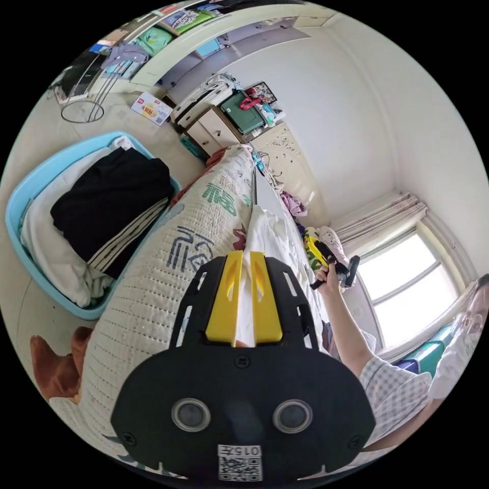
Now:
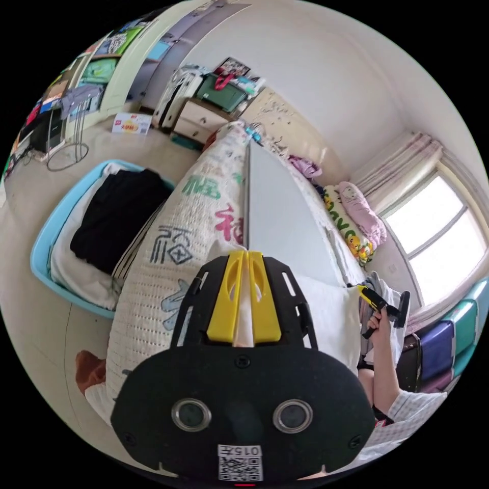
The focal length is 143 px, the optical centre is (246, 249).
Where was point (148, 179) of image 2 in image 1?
[158, 170]
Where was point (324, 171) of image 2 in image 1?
[308, 213]
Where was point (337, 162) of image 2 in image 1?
[322, 207]
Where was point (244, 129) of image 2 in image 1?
[252, 154]
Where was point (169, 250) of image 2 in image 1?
[191, 258]
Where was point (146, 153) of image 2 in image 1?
[153, 143]
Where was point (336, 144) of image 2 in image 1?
[326, 191]
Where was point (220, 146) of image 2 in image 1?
[233, 164]
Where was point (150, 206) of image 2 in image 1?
[150, 198]
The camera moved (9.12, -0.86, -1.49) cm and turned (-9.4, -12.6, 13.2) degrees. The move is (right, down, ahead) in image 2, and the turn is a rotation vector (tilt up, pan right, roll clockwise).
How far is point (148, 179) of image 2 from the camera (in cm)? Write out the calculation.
Same point in image 1: (158, 170)
Lens distortion: too large to triangulate
Depth ≈ 44.0 cm
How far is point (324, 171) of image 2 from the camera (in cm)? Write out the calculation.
Same point in image 1: (308, 213)
Lens distortion: too large to triangulate
Depth ≈ 203.9 cm
